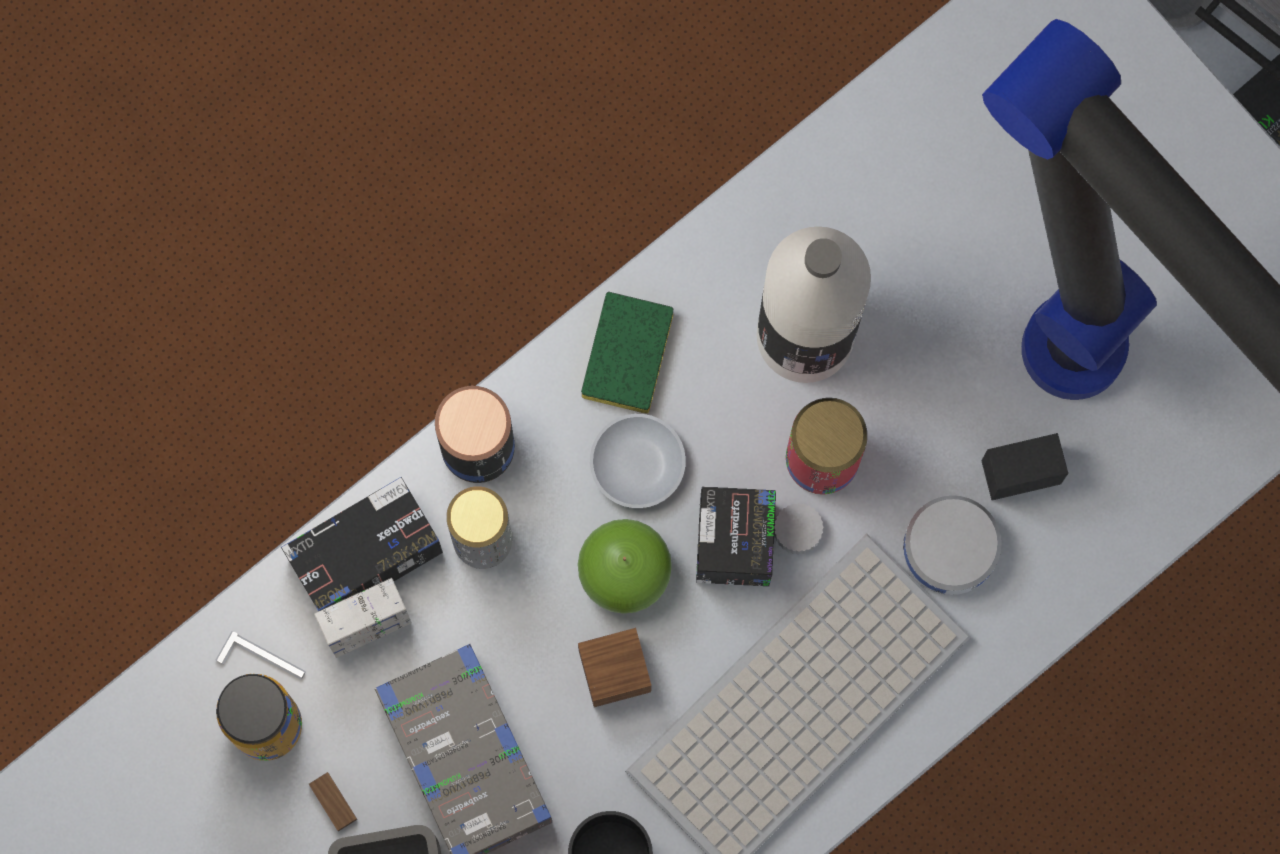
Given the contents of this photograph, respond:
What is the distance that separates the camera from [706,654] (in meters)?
3.322

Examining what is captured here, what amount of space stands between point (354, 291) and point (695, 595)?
42.67 inches

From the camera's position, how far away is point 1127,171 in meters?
2.781

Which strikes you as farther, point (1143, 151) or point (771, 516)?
point (771, 516)

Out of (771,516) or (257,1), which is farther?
(257,1)

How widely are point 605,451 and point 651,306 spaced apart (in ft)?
0.447

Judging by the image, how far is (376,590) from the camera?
3236mm

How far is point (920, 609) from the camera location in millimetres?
3313

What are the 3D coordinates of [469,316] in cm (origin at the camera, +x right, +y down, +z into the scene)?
(-19.5, -12.7, 429.6)

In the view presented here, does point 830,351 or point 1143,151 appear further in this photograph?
point 830,351

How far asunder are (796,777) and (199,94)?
1.418m

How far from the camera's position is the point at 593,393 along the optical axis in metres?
3.340

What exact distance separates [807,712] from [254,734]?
0.489 metres

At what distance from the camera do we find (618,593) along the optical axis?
3264 millimetres

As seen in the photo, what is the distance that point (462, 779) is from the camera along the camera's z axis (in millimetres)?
3242

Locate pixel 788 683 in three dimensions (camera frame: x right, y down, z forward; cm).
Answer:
(13.1, 22.6, 330.3)

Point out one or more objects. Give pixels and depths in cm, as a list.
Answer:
- block (333, 801): 328.4 cm
- box (736, 536): 326.9 cm

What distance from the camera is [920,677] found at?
3305 millimetres
